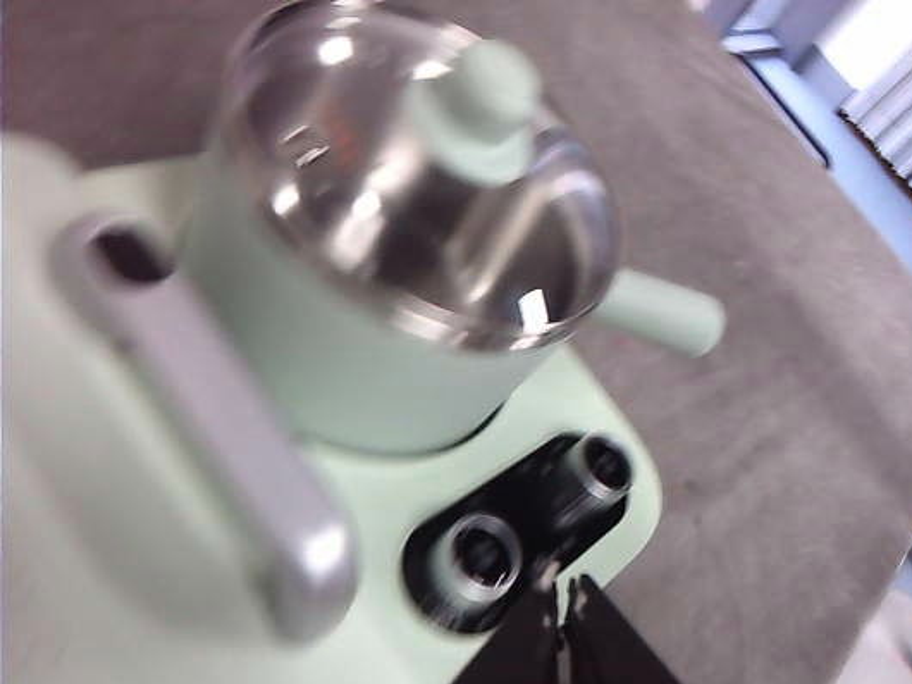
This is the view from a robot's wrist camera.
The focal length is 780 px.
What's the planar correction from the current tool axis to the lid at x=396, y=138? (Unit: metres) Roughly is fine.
It's 0.06 m to the left and 0.07 m up in the gripper's frame.

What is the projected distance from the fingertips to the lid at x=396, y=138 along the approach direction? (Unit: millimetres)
Around 187 mm to go.

